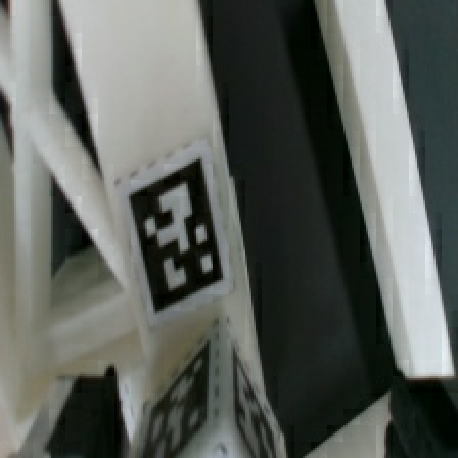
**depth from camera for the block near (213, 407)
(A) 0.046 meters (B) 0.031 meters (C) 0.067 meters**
C

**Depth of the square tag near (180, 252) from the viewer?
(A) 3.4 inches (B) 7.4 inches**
A

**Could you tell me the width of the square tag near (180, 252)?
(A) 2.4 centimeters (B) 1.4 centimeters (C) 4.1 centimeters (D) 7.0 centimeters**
A

